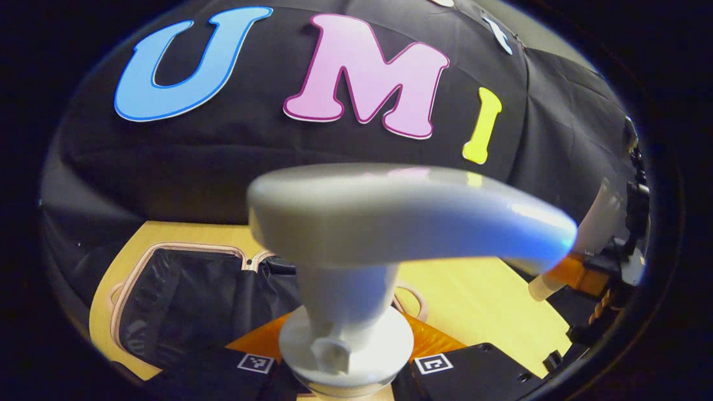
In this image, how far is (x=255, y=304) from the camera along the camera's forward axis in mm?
261

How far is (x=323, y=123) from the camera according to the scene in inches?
15.22

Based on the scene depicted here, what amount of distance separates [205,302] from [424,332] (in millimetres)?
321

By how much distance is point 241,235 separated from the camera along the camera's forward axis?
493 millimetres

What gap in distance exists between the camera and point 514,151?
0.692 metres

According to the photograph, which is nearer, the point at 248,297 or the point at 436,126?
the point at 248,297

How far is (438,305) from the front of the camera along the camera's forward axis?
381 millimetres

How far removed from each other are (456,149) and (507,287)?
0.506 meters

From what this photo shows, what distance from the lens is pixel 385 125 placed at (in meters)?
0.434

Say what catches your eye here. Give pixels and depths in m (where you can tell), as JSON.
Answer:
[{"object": "beige carry handle", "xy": [414, 297]}, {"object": "yellow wooden table", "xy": [482, 300], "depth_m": 0.398}, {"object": "white pump bottle", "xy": [386, 217], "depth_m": 0.043}, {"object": "open suitcase", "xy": [193, 294], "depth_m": 0.227}]

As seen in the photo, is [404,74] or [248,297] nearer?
[248,297]

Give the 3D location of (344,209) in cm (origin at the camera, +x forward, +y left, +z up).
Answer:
(4.3, 0.3, -0.2)

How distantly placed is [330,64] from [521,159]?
2.995ft

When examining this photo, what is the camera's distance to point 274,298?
1.023 ft

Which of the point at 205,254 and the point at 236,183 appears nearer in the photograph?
the point at 205,254

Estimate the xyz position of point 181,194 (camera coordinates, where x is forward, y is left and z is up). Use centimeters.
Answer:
(38.0, 43.1, 2.9)

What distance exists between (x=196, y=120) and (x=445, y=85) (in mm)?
579

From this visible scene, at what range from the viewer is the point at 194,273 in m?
0.269
